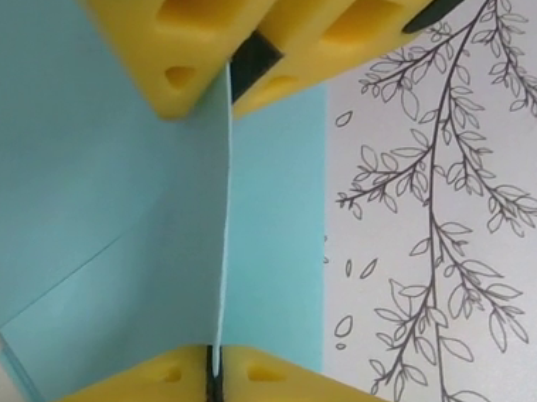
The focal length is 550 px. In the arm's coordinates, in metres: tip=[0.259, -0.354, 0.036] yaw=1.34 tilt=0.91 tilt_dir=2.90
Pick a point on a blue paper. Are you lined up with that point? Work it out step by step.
Blue paper: at (75, 207)
Going straight down, the gripper lands at: (213, 382)
Offset right in the image: about -0.031 m
Offset up in the image: about 0.038 m
Image right, in the arm's axes = (cos(yaw), sin(yaw)) = (cos(1.34), sin(1.34)) = (0.229, 0.973)
Image up, in the arm's axes = (-sin(yaw), cos(yaw)) = (-0.973, 0.229)
Move = offset right * image right + offset up * image up = -0.031 * (0.229, 0.973) + 0.038 * (-0.973, 0.229) = (-0.044, -0.021) m
Goal = tip + move = (0.259, -0.354) + (-0.044, -0.021) = (0.215, -0.375) m
Length of the move = sqrt((-0.044)^2 + (-0.021)^2) = 0.049 m
Lined up (within 0.02 m)? 0.049 >= 0.02, so no
